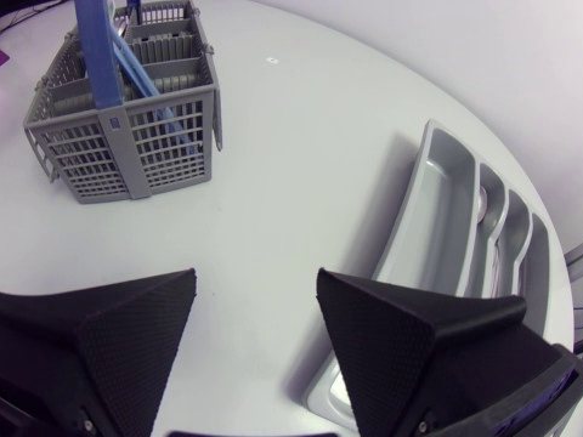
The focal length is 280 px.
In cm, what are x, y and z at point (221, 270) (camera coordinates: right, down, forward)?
(-5.9, 4.5, 22.8)

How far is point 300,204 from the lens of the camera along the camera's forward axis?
279 millimetres

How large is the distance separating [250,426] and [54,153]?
26.6 centimetres

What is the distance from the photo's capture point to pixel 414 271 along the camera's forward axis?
0.272m

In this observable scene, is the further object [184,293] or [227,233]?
[227,233]

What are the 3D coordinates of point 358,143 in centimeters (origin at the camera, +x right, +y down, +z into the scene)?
(8.9, -9.6, 34.4)

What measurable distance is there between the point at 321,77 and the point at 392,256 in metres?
0.323

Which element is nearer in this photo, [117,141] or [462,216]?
[117,141]

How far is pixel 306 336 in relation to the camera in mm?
218

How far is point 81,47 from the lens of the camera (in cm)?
9.6

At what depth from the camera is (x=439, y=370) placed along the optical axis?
44 millimetres

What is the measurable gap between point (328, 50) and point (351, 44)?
91 mm

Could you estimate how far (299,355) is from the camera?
20.9cm

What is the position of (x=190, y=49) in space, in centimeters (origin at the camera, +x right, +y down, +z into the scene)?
(-9.6, -16.8, 22.2)

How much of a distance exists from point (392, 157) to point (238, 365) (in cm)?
30.7

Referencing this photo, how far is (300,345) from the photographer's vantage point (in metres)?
0.214

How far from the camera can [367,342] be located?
75 mm

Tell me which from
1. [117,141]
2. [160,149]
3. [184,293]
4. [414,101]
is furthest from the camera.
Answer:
[414,101]

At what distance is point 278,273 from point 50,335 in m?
0.210

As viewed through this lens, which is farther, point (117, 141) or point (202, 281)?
point (202, 281)

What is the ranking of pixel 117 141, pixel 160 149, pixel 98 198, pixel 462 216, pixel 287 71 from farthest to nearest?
pixel 287 71
pixel 462 216
pixel 98 198
pixel 160 149
pixel 117 141

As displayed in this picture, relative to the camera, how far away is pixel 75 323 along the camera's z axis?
0.038 m

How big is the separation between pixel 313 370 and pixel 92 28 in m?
0.282
